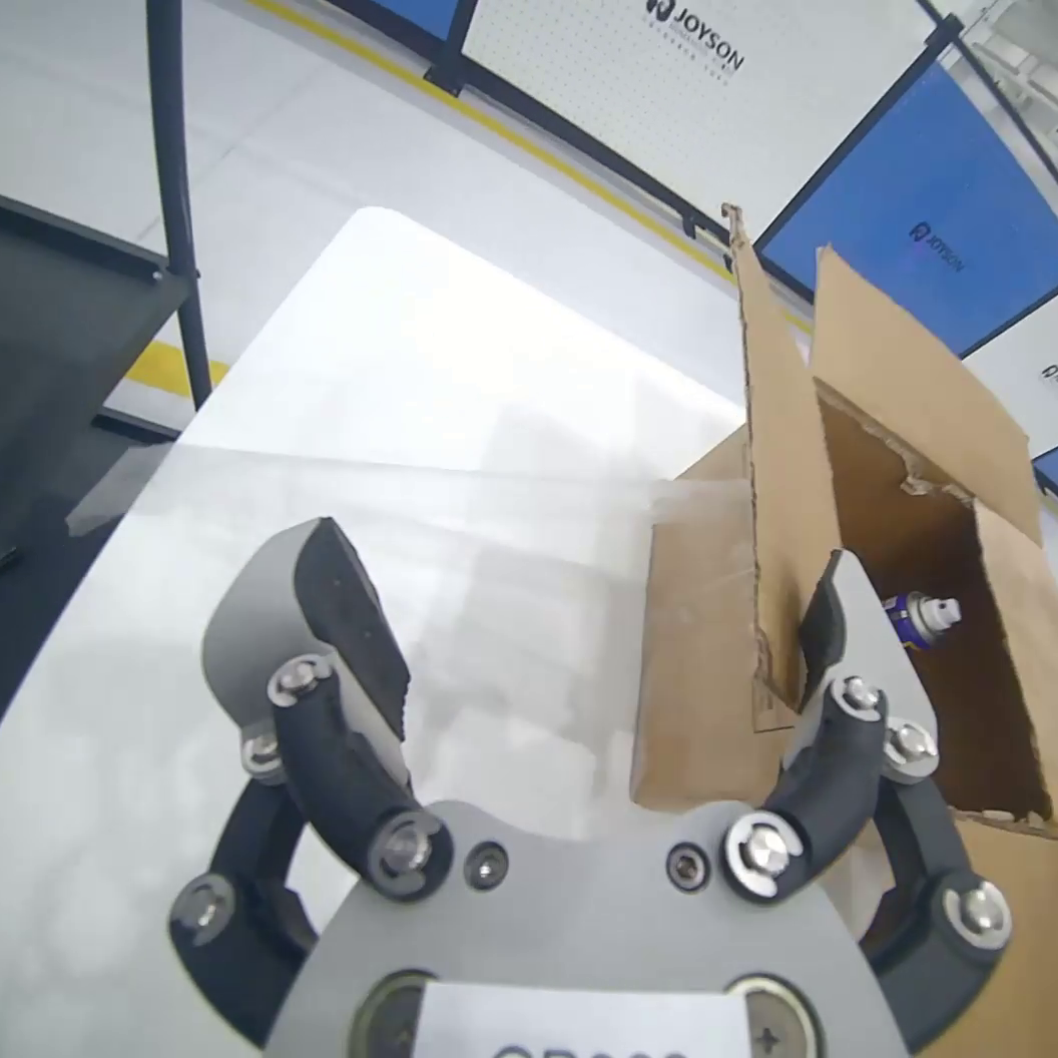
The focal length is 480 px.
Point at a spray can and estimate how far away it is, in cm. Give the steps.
Position in the image: (912, 617)
Edge pixels: (914, 592), (937, 637)
Size in the image = √((937 - 914)² + (637 - 592)²) = 51 px
Physical size ≈ 3.6 cm
Depth = focal length × physical size / size in the image = 480 × 3.6 / 51 = 33.9 cm
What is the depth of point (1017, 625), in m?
0.311
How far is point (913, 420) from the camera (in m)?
0.334
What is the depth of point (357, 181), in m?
1.267
